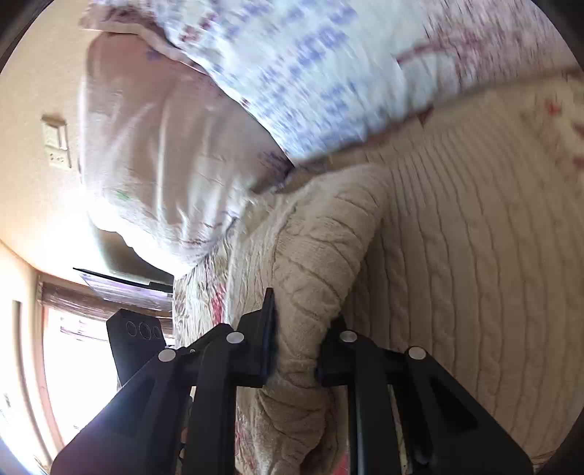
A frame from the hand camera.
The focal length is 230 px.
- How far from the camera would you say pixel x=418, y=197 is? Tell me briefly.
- From the lens, pixel x=418, y=197 is about 13.6 centimeters away.
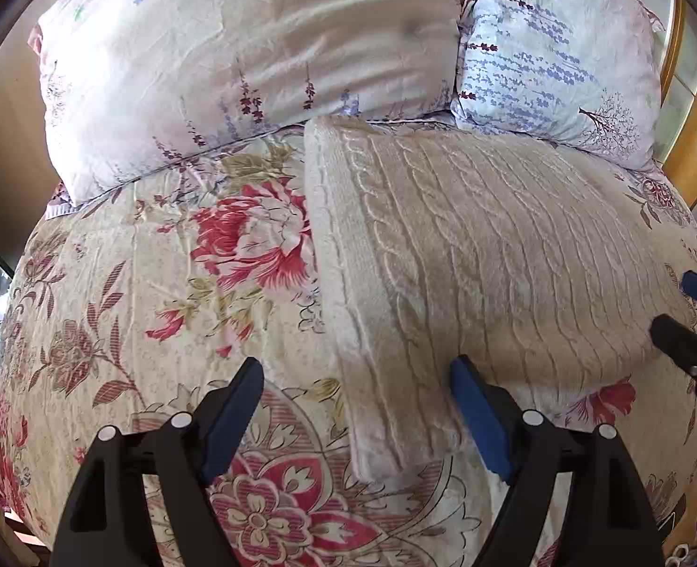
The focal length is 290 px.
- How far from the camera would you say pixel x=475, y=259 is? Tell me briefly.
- From the lens, pixel x=475, y=259 is about 11.7 centimeters away.
